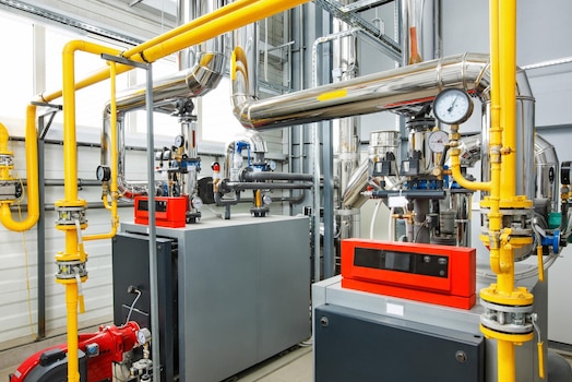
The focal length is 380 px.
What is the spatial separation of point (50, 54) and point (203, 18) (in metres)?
2.35

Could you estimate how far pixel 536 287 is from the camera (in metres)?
1.22

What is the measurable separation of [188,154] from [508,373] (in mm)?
2159

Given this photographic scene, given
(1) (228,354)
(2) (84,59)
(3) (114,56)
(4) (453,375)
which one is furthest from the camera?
(2) (84,59)

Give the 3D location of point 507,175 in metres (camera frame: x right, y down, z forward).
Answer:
(0.51, -0.04, 0.86)

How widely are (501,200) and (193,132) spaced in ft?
6.93

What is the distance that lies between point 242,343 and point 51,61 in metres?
2.67

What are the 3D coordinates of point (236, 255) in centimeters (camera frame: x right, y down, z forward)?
(-30, 39, 228)

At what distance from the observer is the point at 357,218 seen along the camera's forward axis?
4215 mm

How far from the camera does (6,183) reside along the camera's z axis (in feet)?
8.31

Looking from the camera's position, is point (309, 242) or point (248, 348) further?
point (309, 242)

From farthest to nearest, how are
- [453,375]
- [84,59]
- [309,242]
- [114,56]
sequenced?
[84,59] → [309,242] → [114,56] → [453,375]

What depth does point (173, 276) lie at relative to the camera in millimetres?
2031

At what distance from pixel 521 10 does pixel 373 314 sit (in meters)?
3.57

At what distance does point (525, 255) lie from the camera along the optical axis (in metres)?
1.08

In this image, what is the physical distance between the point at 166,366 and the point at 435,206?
1.58 meters

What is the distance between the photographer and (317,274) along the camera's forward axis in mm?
2799

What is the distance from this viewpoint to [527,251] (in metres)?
1.07

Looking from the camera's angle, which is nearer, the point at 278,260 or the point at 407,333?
the point at 407,333

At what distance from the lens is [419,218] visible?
5.37 feet

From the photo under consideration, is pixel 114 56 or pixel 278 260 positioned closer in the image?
pixel 114 56

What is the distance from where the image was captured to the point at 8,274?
267 cm

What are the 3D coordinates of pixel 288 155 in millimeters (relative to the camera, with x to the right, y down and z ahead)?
(38, -480, 5118)
